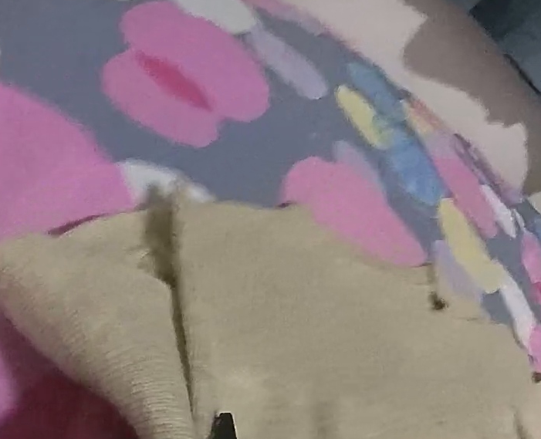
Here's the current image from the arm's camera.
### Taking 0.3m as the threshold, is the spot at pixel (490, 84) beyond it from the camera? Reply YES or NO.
YES

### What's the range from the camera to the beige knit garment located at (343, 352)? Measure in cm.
21.0cm

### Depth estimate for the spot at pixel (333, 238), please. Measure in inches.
11.1in

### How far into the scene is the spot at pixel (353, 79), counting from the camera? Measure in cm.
52.0cm

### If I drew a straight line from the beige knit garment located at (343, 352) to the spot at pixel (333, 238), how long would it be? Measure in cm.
8.6cm

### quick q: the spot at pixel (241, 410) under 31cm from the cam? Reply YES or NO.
YES

